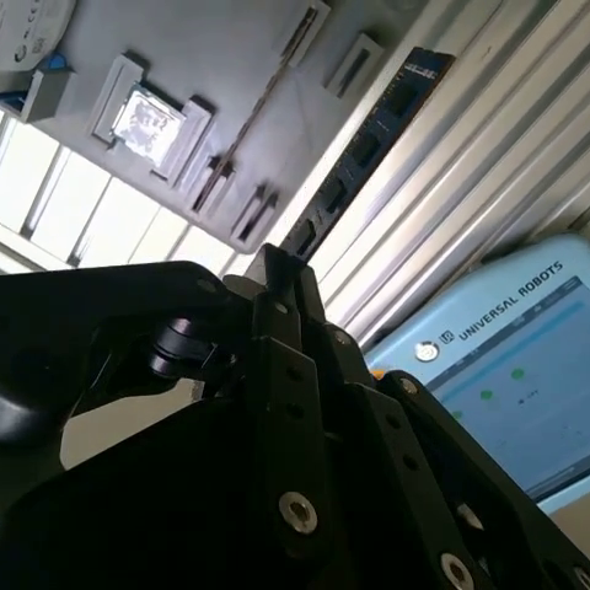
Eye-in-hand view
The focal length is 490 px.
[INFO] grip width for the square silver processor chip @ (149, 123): 3.8 cm.
